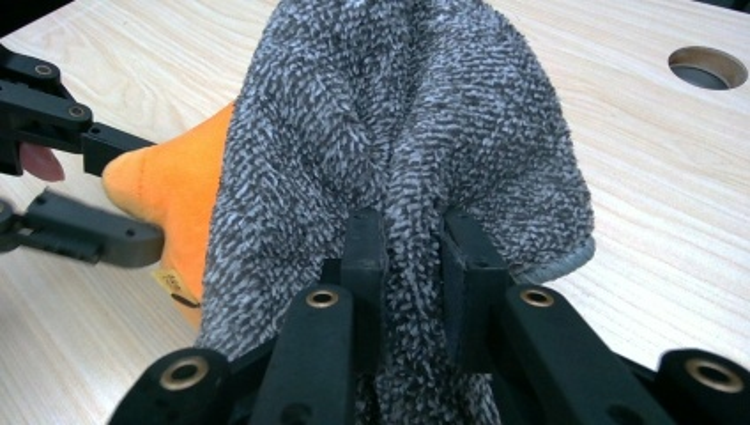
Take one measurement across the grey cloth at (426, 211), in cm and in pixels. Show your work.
Physical span: about 9.5 cm
Opposite edges: (220, 186), (591, 232)
Apparent span = sqrt((591 - 220)^2 + (232 - 186)^2) = 374 px
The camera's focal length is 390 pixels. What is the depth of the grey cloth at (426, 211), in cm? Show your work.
Distance = focal length * physical span / apparent span = 390 * 9.5 / 374 = 9.9 cm
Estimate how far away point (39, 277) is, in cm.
22.9
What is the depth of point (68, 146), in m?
0.159
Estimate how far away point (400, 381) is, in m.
0.081
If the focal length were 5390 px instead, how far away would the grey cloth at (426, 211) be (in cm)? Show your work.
Distance = focal length * physical span / apparent span = 5390 * 9.5 / 374 = 136.9 cm
